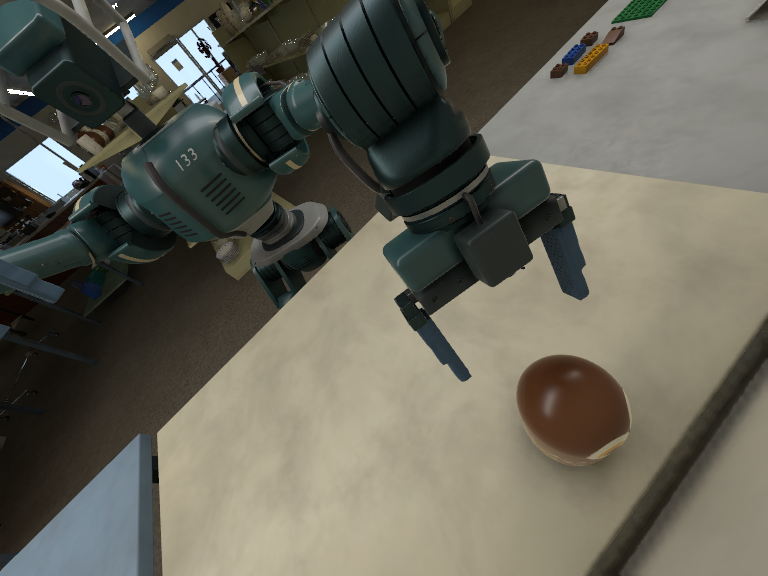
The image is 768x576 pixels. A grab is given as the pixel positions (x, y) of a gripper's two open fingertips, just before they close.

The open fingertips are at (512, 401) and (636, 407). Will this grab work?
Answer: Yes

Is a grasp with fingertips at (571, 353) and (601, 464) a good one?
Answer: Yes

